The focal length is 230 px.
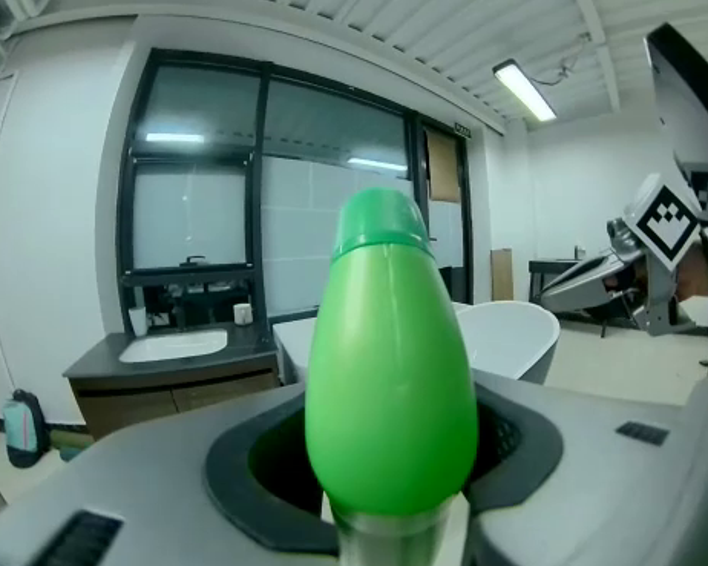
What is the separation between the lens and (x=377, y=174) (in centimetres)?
202.8

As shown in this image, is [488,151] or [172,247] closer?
[172,247]

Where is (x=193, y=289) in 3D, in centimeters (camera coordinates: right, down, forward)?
(-107.9, 6.0, 142.8)

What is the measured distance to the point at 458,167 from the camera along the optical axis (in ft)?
8.333

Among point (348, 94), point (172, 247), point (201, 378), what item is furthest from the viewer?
point (348, 94)

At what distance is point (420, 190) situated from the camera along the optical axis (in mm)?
2222

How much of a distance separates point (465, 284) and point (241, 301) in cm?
256.6

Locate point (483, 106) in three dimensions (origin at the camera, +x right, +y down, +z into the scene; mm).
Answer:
(1570, -2174, 2099)

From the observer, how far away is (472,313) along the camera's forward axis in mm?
1473

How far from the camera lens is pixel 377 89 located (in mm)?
1743

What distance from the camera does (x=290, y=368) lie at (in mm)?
1235

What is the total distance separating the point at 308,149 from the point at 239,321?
1.415m

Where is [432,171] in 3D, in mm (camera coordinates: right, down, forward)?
(876, -1257, 2309)

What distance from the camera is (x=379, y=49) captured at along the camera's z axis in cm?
135.6

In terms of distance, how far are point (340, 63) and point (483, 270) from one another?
2.721m

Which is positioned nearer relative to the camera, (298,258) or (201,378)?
(201,378)

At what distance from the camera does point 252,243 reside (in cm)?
153.4

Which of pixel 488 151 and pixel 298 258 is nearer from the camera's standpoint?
pixel 298 258

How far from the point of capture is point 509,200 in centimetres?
263.1

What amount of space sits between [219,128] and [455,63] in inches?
86.22

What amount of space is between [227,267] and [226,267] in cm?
1.0

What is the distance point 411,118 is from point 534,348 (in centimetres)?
246.6

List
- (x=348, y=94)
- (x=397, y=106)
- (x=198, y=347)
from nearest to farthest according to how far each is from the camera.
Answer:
(x=198, y=347)
(x=348, y=94)
(x=397, y=106)
